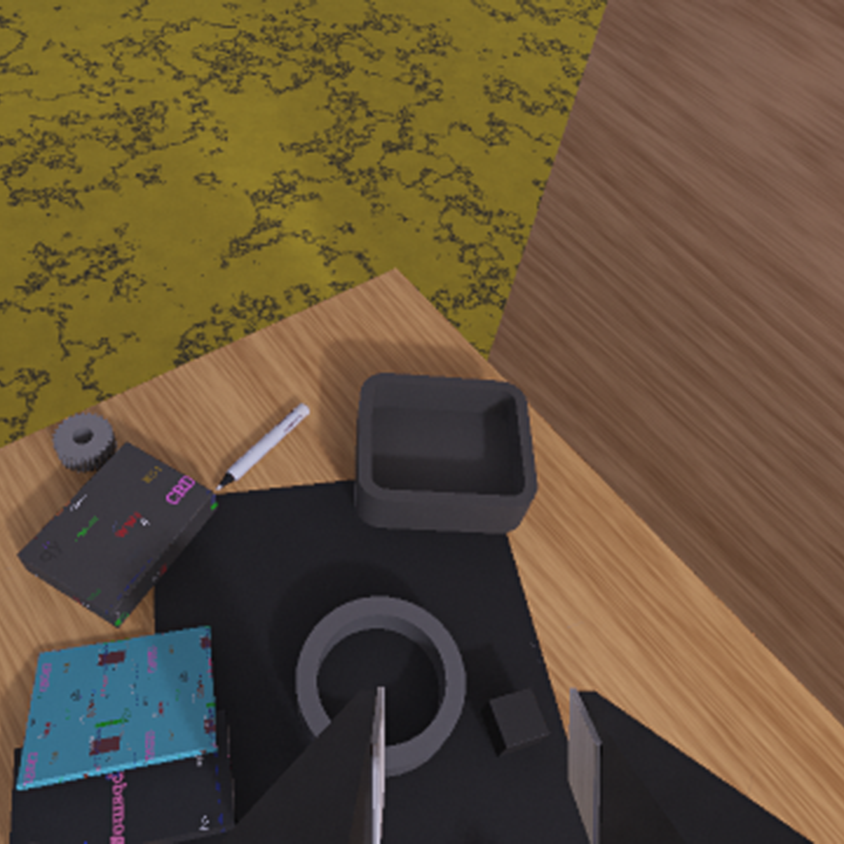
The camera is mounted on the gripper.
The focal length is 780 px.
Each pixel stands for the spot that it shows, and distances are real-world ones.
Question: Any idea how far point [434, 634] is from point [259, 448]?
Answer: about 7.1 inches

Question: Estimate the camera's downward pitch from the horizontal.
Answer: about 54°

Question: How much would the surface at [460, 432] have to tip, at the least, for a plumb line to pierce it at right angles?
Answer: about 0°

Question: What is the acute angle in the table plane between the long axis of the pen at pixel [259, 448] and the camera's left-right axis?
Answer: about 54°

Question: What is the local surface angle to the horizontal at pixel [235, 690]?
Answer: about 0°

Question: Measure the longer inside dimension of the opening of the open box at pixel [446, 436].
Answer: about 4.1 inches

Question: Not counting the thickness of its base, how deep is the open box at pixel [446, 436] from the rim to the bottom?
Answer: about 1.2 inches

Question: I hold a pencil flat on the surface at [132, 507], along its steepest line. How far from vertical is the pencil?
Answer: about 90°

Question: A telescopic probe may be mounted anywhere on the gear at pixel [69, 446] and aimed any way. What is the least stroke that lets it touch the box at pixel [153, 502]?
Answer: about 0.4 inches

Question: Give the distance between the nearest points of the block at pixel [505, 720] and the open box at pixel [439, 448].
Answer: about 4.4 inches

